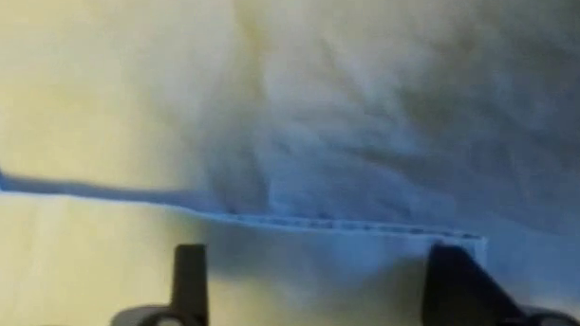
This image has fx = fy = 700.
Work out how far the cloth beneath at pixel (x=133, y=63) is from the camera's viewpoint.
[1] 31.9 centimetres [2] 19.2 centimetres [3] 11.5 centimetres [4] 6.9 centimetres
2
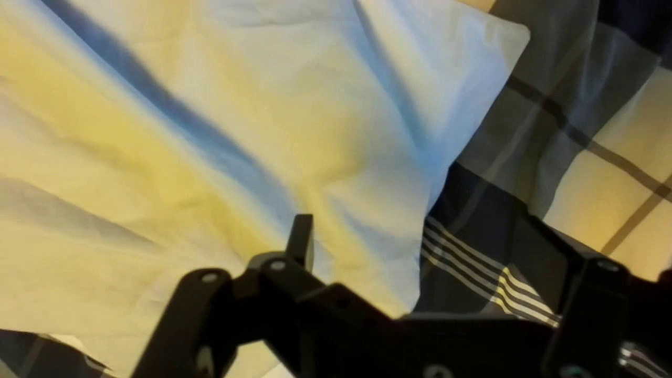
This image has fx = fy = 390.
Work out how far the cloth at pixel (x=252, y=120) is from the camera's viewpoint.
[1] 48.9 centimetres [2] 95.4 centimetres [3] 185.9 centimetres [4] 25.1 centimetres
4
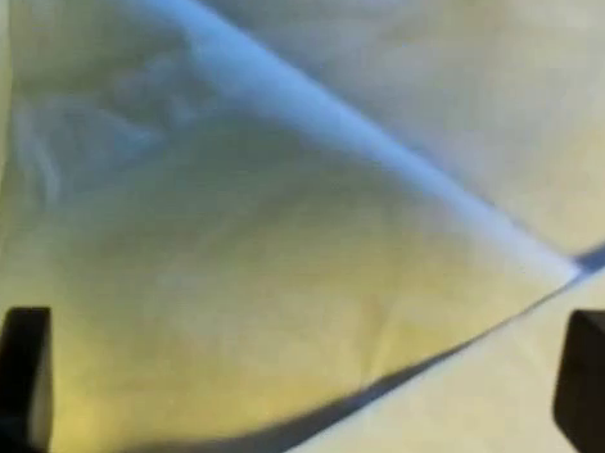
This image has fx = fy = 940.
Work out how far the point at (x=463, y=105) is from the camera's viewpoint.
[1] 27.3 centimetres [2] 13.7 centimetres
1
